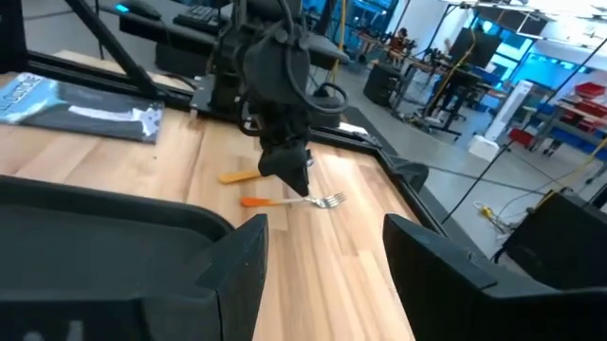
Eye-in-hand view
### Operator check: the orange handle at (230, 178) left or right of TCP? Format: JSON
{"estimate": "left"}

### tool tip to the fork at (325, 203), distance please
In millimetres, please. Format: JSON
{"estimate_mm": 383}

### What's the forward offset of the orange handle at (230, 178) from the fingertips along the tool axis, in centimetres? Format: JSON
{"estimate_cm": 33.2}

